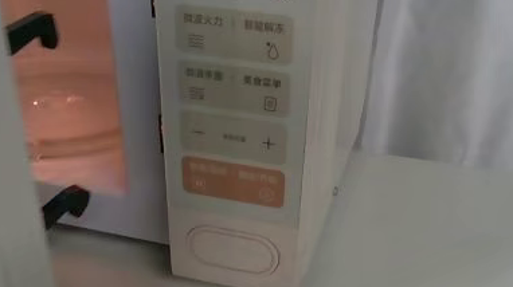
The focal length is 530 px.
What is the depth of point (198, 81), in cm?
26.6
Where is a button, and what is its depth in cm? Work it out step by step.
Location: (231, 250)
Opposite edges: (187, 241), (278, 259)
Span in pixels = √((278 - 187)² + (259 - 241)²) = 93 px
Actual span ≈ 5.6 cm
Distance from the camera = focal length · actual span / span in pixels = 530 · 5.6 / 93 = 31.9 cm
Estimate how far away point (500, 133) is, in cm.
59.0
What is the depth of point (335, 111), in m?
0.329
